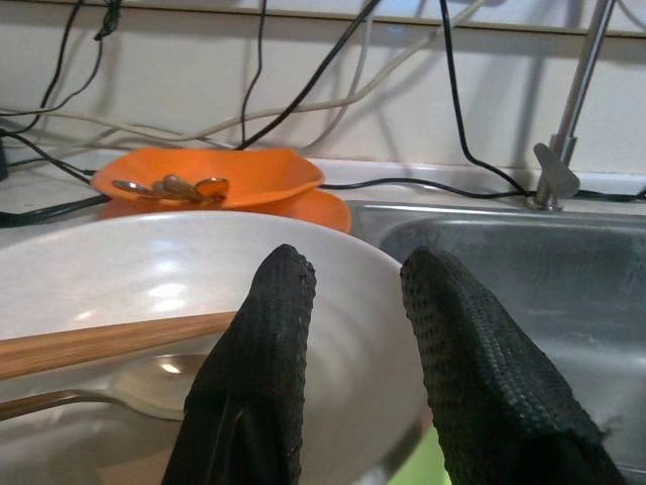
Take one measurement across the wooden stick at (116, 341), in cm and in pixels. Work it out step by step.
True size ≈ 1.1 cm
Endpoints: (113, 324), (119, 354)
Apparent size = √((119 - 113)² + (354 - 324)²) = 31 px
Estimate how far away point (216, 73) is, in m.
0.490
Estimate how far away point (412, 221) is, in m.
0.449
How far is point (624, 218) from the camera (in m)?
0.492
